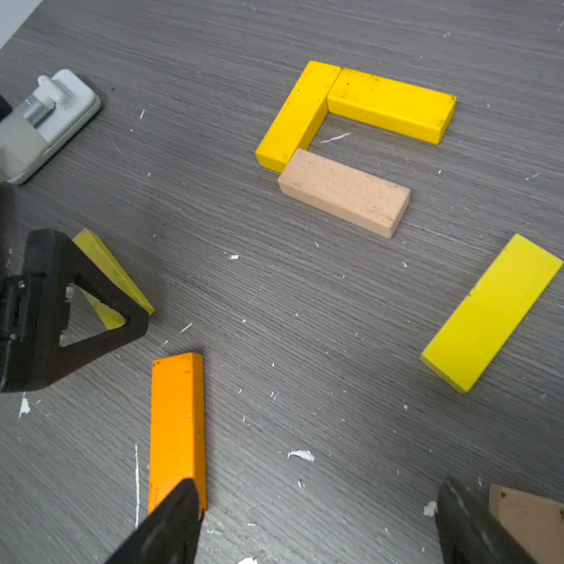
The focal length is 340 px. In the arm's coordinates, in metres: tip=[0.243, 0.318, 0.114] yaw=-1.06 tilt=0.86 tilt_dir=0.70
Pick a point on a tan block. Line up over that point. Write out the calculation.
Tan block: pixel (532, 523)
Going straight down, the gripper lands at: (365, 469)
Offset right in the picture ≈ 0.077 m
Offset up in the picture ≈ -0.018 m
Picture right, in the arm's axes = (cos(yaw), sin(yaw)) = (cos(-1.06), sin(-1.06)) = (0.489, -0.872)
Picture up, in the arm's axes = (-sin(yaw), cos(yaw)) = (0.872, 0.489)
Move = offset right × picture right + offset up × picture up = 0.077 × (0.489, -0.872) + (-0.018) × (0.872, 0.489) = (0.022, -0.076) m
Goal = tip + move = (0.243, 0.318) + (0.022, -0.076) = (0.265, 0.242) m
Distance to move = √(0.022² + (-0.076)²) = 0.079 m
Already lined up (within 0.02 m)? 0.079 ≥ 0.02, so no
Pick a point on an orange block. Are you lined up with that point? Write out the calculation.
Orange block: pixel (177, 425)
Going straight down, the gripper lands at: (365, 469)
Offset right in the picture ≈ -0.110 m
Offset up in the picture ≈ 0.021 m
Picture right, in the arm's axes = (cos(yaw), sin(yaw)) = (cos(-1.06), sin(-1.06)) = (0.489, -0.872)
Picture up, in the arm's axes = (-sin(yaw), cos(yaw)) = (0.872, 0.489)
Move = offset right × picture right + offset up × picture up = -0.110 × (0.489, -0.872) + 0.021 × (0.872, 0.489) = (-0.035, 0.106) m
Goal = tip + move = (0.243, 0.318) + (-0.035, 0.106) = (0.208, 0.424) m
Distance to move = √((-0.035)² + 0.106²) = 0.112 m
Lined up (within 0.02 m)? 0.112 ≥ 0.02, so no
